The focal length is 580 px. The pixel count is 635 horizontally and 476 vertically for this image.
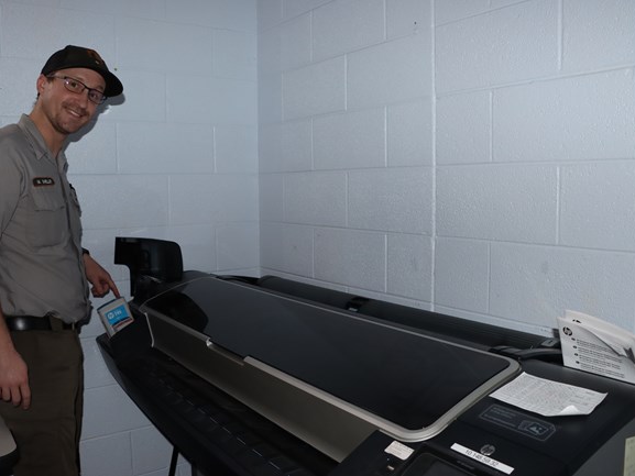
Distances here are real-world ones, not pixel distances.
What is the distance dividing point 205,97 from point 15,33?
789 millimetres

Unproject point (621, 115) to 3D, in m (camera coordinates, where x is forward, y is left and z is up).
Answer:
(1.43, -0.74, 0.30)

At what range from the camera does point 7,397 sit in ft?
5.22

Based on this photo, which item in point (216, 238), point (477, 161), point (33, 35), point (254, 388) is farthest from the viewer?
point (216, 238)

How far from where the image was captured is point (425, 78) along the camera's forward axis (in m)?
1.91

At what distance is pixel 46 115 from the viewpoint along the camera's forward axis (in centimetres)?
188

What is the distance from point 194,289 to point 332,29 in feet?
3.75

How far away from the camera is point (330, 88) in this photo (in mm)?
2314

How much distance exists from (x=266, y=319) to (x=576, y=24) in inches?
44.7

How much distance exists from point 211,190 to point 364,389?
169 centimetres

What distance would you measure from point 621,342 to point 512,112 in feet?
2.57

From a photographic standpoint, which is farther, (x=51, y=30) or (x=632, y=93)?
(x=51, y=30)

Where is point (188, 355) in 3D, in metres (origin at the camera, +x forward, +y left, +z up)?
(1.74, 0.39, -0.35)

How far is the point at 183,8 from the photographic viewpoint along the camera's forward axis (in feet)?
8.33

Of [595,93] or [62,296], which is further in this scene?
[62,296]

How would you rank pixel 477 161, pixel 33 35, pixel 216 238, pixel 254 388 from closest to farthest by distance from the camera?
pixel 254 388
pixel 477 161
pixel 33 35
pixel 216 238

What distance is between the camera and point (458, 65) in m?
1.81

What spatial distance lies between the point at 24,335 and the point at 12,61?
1085 millimetres

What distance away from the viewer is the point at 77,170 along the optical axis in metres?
2.33

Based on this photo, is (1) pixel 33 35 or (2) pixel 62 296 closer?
(2) pixel 62 296

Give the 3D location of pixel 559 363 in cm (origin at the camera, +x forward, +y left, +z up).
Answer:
(131, -54, -28)

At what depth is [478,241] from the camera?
1.79 metres

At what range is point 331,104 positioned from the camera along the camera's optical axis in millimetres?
2315
